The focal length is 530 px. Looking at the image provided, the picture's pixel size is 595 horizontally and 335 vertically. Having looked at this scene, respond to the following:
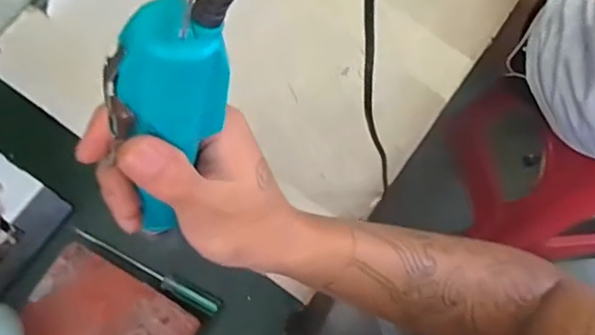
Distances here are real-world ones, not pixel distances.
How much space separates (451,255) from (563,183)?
26.55 inches

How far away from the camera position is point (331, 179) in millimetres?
511

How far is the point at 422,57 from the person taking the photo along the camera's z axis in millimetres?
551

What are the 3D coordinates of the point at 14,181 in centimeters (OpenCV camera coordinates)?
(-22.3, 1.1, 41.5)

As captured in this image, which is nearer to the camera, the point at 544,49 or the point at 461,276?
the point at 461,276

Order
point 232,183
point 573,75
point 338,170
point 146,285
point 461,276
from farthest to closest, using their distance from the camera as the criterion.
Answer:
point 573,75, point 338,170, point 146,285, point 461,276, point 232,183

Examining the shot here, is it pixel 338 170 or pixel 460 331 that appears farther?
pixel 338 170

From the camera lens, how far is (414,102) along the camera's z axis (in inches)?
21.37

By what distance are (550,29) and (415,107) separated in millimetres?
342

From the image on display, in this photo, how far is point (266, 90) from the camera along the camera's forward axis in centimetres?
53.5

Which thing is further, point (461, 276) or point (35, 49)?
point (35, 49)

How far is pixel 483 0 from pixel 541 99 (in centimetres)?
28.3

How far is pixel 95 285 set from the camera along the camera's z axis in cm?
43.2

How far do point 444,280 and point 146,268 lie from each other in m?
0.259

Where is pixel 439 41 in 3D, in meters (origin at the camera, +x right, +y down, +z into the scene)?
(0.146, -0.130, 0.557)

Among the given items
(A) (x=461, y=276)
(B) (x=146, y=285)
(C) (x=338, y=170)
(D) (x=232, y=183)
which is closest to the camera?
(D) (x=232, y=183)

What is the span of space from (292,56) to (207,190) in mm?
316

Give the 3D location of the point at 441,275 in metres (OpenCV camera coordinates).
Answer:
(0.099, 0.074, 0.370)

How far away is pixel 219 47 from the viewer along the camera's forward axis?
0.207m

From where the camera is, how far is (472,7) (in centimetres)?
57.8

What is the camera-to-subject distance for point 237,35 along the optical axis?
532 mm

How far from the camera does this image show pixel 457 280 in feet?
1.222

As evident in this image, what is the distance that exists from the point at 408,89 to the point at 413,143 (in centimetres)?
5.6
